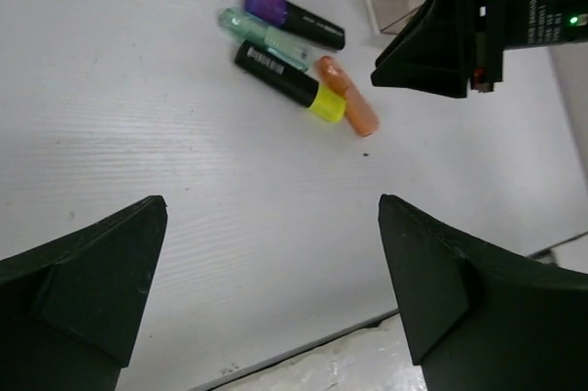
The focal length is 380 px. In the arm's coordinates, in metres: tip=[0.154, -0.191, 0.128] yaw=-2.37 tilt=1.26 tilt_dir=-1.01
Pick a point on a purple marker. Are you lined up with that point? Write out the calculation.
Purple marker: at (272, 9)
Spot straight below the gripper: (168, 236)
Error right in the image ≈ 0.063 m
Error up in the image ≈ 0.190 m
Image right, in the arm's axes = (cos(yaw), sin(yaw)) = (cos(-2.37), sin(-2.37)) = (-0.717, -0.697)
Image up, in the arm's axes = (-sin(yaw), cos(yaw)) = (0.697, -0.717)
Move = error right · image right + error up · image up = 0.063 · (-0.717, -0.697) + 0.190 · (0.697, -0.717) = (0.087, -0.180) m
Goal = tip + move = (0.154, -0.191) + (0.087, -0.180) = (0.241, -0.371) m
Distance to move = √(0.087² + (-0.180)²) = 0.200 m
Lined up (within 0.02 m)? 0.200 ≥ 0.02, so no
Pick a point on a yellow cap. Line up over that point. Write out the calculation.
Yellow cap: at (328, 105)
Spot straight below the gripper: (168, 236)
Error right in the image ≈ 0.122 m
Error up in the image ≈ 0.117 m
Image right, in the arm's axes = (cos(yaw), sin(yaw)) = (cos(-2.37), sin(-2.37)) = (-0.717, -0.697)
Image up, in the arm's axes = (-sin(yaw), cos(yaw)) = (0.697, -0.717)
Move = error right · image right + error up · image up = 0.122 · (-0.717, -0.697) + 0.117 · (0.697, -0.717) = (-0.006, -0.169) m
Goal = tip + move = (0.154, -0.191) + (-0.006, -0.169) = (0.148, -0.360) m
Distance to move = √((-0.006)² + (-0.169)²) = 0.169 m
Lined up already (within 0.02 m)? 0.169 ≥ 0.02, so no
